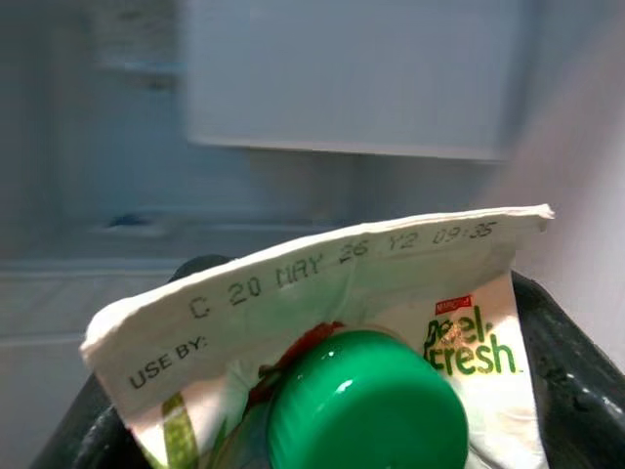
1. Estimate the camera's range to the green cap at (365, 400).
I'd say 5.7 centimeters.
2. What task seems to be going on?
Moving a drink carton into or out of a fridge
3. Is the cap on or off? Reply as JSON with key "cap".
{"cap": "on"}
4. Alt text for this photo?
The top of a drink carton with a printed date is held up in front of a pale, blurry interior that looks like a fridge.
